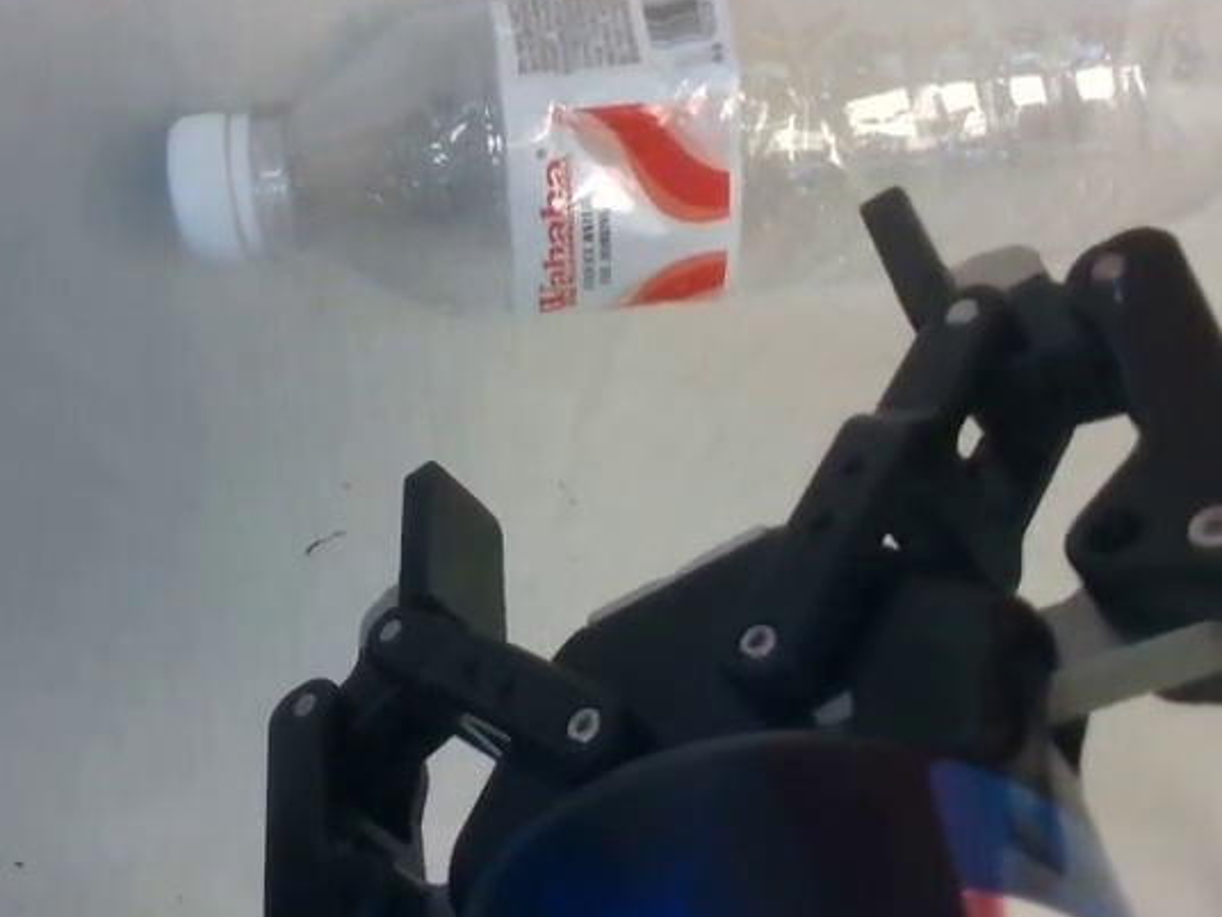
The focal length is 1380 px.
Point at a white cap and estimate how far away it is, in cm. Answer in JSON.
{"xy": [210, 181], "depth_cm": 30.0}
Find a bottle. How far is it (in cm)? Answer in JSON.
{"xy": [541, 147], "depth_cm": 28.3}
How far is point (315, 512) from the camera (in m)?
0.427
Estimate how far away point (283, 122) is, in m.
0.308
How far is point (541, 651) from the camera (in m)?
0.480
